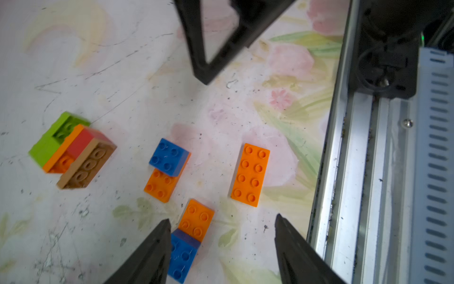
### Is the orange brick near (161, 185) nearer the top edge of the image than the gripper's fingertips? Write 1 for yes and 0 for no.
1

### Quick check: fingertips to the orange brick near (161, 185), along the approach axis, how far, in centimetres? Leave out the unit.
8.8

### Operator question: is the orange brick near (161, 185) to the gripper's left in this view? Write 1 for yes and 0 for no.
1

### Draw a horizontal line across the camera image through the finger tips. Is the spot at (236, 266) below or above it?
below

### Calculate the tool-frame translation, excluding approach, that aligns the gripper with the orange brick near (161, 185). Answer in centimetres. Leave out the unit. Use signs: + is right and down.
-7.7, 4.8

